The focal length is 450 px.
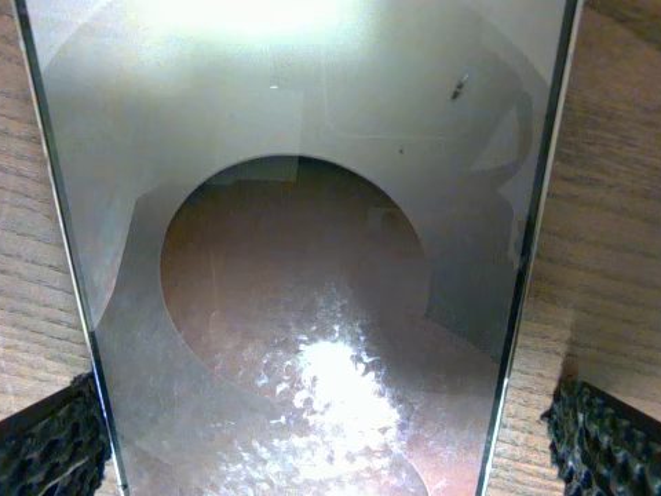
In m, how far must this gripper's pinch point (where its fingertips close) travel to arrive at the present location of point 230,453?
0.027

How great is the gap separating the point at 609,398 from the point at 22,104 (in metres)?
0.118

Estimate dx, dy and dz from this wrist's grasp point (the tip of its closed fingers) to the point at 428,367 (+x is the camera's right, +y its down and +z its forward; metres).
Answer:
(0.019, -0.009, -0.004)

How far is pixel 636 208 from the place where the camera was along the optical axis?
79 millimetres

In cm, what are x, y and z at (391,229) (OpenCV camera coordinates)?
(1.1, -0.3, 8.1)

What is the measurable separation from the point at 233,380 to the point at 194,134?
50mm

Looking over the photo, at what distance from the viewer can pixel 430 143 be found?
0.247ft

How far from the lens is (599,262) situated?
0.083 meters

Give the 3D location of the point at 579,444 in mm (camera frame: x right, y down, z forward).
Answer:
(48, 38, 84)

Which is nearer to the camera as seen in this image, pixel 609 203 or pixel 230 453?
pixel 609 203

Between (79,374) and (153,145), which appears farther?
(79,374)

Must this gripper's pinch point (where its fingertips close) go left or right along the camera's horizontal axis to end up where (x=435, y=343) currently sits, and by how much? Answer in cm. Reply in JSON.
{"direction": "right", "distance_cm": 2.0}

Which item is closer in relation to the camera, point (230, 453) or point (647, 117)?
point (647, 117)

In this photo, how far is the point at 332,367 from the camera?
0.301 feet

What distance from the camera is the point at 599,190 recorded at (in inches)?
3.06

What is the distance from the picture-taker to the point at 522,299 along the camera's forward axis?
8.6cm

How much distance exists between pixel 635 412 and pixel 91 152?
10.6 cm

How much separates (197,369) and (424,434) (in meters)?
0.051

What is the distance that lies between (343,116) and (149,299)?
0.169ft

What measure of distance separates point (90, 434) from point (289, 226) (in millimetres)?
55

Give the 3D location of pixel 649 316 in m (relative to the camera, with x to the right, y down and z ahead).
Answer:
(0.063, 0.013, 0.086)

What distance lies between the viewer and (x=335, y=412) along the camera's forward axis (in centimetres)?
9.6

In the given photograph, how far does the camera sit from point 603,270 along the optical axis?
0.083 metres

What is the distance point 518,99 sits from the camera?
7.2 centimetres
